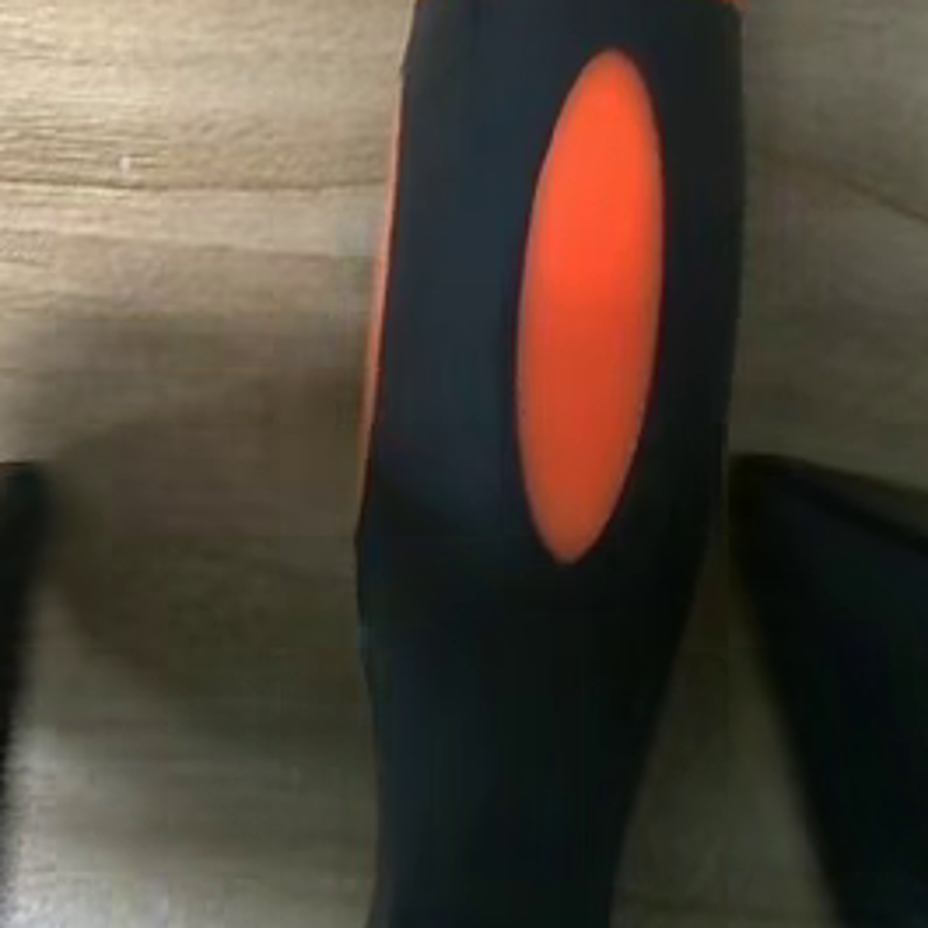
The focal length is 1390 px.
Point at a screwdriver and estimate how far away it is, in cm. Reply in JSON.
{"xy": [555, 278], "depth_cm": 8.5}
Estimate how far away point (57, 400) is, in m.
0.105
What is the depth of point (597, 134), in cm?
8.5
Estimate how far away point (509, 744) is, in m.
0.087
